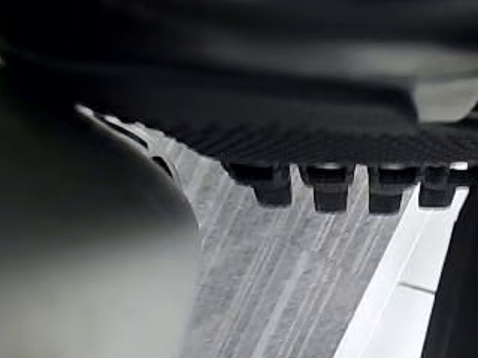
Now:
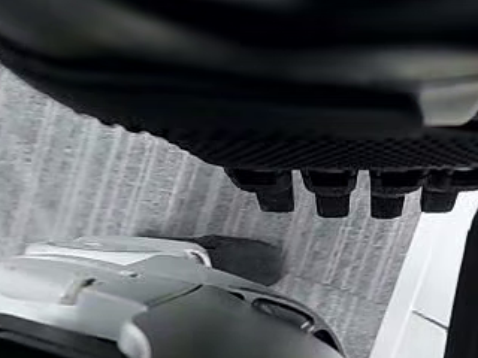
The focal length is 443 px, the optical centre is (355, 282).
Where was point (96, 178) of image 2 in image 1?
hidden
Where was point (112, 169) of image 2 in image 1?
hidden
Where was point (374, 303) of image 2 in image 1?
[357, 277]
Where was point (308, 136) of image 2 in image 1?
on the gripper
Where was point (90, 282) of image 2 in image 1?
hidden
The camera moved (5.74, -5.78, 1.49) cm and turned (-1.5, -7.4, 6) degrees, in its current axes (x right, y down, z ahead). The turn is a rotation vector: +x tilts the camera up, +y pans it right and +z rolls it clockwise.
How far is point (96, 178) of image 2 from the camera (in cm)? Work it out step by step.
Same point in image 1: hidden, so can't triangulate
Depth by eye ≈ 54.0 cm
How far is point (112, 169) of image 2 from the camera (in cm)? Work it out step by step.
Same point in image 1: hidden, so can't triangulate
Depth by eye ≈ 54.2 cm
